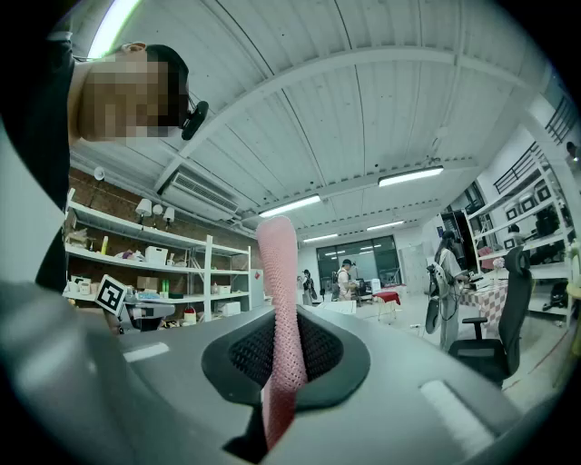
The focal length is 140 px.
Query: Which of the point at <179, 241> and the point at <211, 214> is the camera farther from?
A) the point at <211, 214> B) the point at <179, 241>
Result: A
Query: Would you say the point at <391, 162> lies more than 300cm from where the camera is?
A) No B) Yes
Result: A
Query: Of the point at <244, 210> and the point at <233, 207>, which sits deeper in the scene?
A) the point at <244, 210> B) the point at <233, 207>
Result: A
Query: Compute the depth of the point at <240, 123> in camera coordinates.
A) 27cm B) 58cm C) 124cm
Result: C
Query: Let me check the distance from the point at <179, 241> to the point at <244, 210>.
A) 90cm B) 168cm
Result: B
